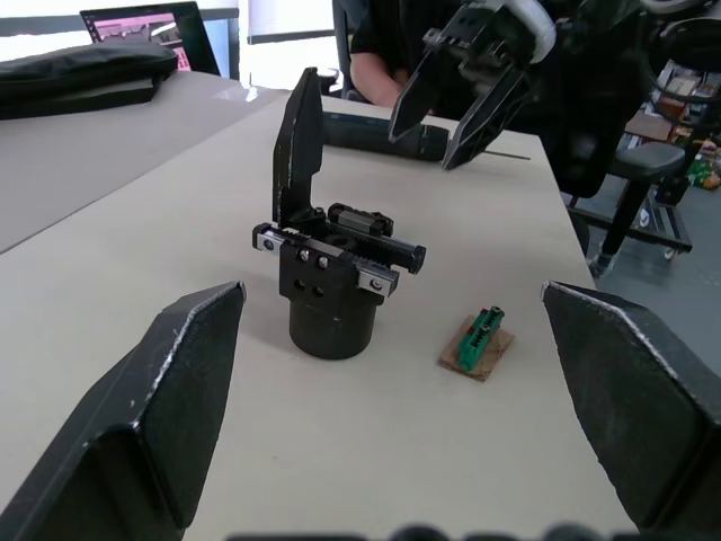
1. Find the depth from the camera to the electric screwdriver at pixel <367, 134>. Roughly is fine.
51cm
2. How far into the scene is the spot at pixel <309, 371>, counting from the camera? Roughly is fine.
23cm
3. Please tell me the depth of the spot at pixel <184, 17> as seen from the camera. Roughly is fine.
100cm
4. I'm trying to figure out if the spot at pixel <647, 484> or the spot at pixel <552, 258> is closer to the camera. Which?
The spot at pixel <647, 484>
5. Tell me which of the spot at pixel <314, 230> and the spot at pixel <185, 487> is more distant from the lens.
The spot at pixel <314, 230>
